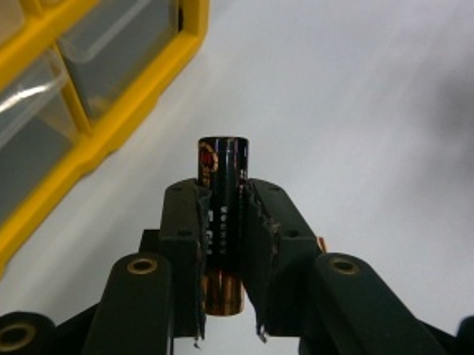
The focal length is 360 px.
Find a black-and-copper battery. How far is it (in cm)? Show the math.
Location: (223, 151)
Edge pixels: (222, 137), (222, 314)
Size in the image = 314 − 137 = 177 px
Real size ≈ 4.5 cm
Depth = focal length × real size ÷ size in the image = 360 × 4.5 ÷ 177 = 9.2 cm
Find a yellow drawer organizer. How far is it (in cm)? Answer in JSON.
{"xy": [38, 76], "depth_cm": 17.1}
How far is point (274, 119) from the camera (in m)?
0.286
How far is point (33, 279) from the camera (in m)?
0.231
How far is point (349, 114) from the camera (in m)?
0.290
